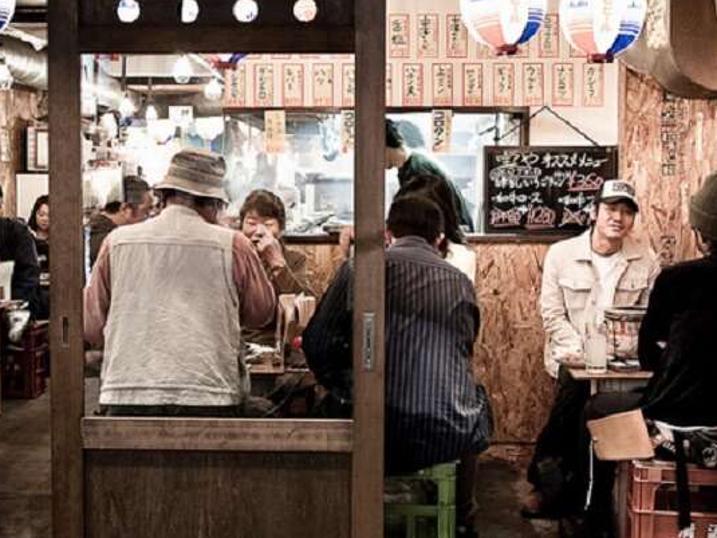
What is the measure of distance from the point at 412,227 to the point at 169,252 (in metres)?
1.37

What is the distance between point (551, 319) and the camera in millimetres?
8229

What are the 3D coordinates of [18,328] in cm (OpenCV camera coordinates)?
(-347, 60, 1094)

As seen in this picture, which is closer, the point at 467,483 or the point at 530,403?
the point at 467,483

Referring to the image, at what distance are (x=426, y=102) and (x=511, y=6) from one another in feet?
8.91

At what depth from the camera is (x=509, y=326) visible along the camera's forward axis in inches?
356

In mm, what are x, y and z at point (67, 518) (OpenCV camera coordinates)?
(-1268, 1087, 4698)

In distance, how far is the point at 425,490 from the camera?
5390 millimetres

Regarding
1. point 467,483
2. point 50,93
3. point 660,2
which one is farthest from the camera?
point 660,2

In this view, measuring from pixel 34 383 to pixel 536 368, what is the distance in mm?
5367

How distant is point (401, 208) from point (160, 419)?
67.0 inches

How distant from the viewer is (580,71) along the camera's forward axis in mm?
8960

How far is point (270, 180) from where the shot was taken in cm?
560

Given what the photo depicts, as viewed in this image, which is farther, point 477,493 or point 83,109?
point 477,493

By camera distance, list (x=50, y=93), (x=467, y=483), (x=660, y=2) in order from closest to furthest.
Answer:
(x=50, y=93) < (x=467, y=483) < (x=660, y=2)

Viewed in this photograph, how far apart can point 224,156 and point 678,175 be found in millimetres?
4753

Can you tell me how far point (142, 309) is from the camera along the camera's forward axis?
478 cm

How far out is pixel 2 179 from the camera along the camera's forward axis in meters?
15.4

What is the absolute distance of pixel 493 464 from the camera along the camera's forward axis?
28.6ft

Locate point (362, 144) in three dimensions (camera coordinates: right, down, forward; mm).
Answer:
(17, -518, 4495)

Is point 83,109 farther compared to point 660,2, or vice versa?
point 660,2

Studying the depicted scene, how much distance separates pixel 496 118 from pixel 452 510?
15.4ft

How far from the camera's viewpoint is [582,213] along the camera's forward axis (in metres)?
9.06
